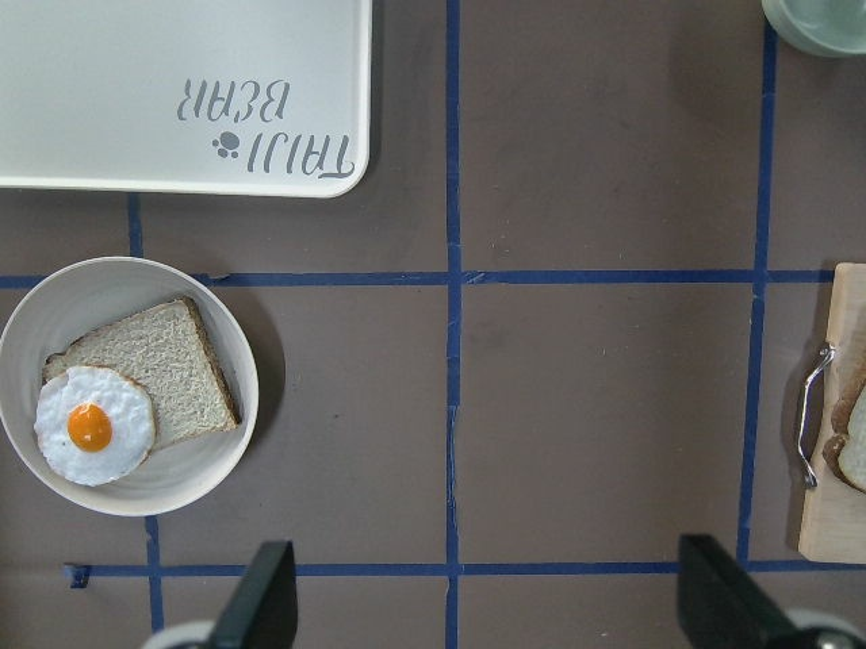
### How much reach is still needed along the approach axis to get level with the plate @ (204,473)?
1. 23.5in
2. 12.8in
2

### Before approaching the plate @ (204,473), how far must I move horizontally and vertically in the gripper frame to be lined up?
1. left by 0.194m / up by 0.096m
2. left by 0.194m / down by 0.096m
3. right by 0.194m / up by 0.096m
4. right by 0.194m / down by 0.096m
2

